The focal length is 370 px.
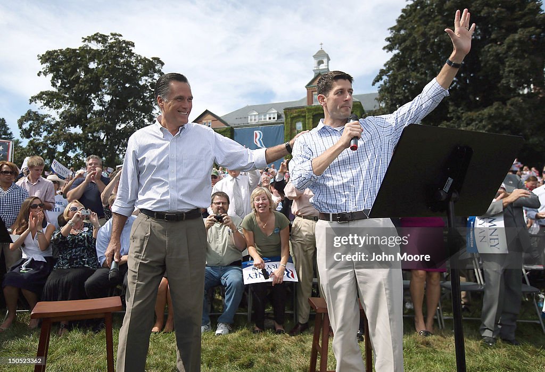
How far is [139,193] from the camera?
292 centimetres

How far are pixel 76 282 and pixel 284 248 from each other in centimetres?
276

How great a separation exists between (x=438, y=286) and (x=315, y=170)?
11.0 feet

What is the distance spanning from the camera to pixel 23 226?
5.22 metres

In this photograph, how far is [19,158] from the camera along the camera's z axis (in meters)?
27.3

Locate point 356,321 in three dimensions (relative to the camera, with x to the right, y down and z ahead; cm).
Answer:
(55, 88, 242)

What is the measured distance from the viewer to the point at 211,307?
17.7 ft

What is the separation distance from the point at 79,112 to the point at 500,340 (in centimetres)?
2991

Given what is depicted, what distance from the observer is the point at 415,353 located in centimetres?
394

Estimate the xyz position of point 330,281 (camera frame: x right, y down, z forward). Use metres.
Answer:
(0.38, 0.62, 2.45)

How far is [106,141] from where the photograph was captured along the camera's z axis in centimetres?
2812

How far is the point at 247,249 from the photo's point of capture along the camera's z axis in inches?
218

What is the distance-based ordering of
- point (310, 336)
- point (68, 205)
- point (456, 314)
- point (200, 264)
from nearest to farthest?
point (456, 314), point (200, 264), point (310, 336), point (68, 205)

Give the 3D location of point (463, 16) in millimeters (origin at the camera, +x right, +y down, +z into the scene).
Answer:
(1151, -1024, 2252)

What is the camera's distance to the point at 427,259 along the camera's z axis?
2949 mm

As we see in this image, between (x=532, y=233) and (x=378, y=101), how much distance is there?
753 inches

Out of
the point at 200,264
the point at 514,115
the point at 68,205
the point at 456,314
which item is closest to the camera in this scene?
the point at 456,314

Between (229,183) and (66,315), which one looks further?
(229,183)

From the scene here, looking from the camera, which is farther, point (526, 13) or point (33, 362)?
point (526, 13)

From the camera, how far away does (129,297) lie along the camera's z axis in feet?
9.09

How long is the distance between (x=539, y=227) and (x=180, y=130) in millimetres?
5833

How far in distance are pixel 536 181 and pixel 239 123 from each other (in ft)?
154

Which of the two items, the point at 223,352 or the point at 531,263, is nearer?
the point at 223,352
